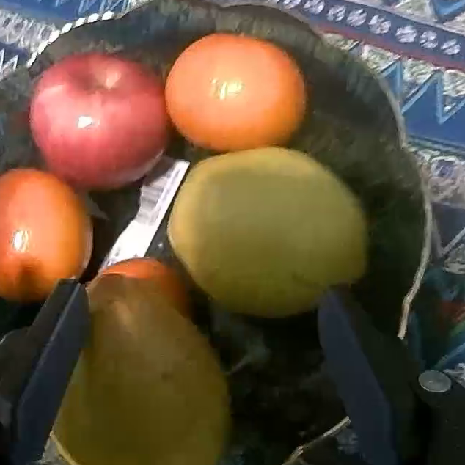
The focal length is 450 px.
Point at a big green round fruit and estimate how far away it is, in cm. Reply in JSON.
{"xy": [262, 227], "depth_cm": 15.8}
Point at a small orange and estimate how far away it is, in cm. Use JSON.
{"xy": [234, 92], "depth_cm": 18.7}
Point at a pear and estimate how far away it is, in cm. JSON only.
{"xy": [144, 419], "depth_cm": 11.4}
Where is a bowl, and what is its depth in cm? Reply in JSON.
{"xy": [344, 138], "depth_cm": 18.6}
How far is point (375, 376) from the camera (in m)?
0.074
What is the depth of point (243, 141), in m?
0.192
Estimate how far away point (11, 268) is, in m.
0.190
